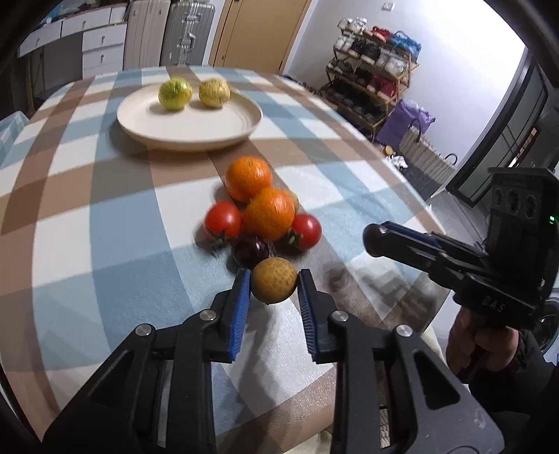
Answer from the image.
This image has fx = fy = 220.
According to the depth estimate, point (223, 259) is 15.9 cm from the camera.
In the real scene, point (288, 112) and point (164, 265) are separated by 36.2 cm, point to point.
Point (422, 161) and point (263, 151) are 108.6 cm apart.
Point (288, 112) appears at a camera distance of 38.5 cm.
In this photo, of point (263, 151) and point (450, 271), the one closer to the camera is point (450, 271).
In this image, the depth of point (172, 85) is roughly 23.0 cm.
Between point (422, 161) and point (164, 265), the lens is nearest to point (164, 265).
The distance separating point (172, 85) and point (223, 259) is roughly 24.8 cm.
